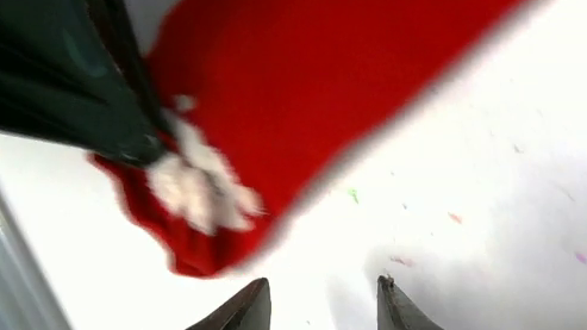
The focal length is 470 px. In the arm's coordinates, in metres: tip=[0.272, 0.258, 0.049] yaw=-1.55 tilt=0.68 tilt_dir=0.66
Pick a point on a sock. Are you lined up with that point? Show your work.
Sock: pixel (293, 49)
Where the gripper would land if lowered vertically: (368, 249)
Error right in the image ~ -0.026 m
Error up in the image ~ 0.073 m
Image right, in the arm's axes = (cos(yaw), sin(yaw)) = (cos(-1.55), sin(-1.55)) = (0.021, -1.000)
Image up, in the arm's axes = (-sin(yaw), cos(yaw)) = (1.000, 0.021)
Move = error right * image right + error up * image up = -0.026 * (0.021, -1.000) + 0.073 * (1.000, 0.021) = (0.072, 0.028) m
Target = tip + move = (0.272, 0.258) + (0.072, 0.028) = (0.344, 0.286) m
Distance to move = sqrt(0.072**2 + 0.028**2) = 0.077 m
Lined up (within 0.02 m)? 0.077 >= 0.02, so no
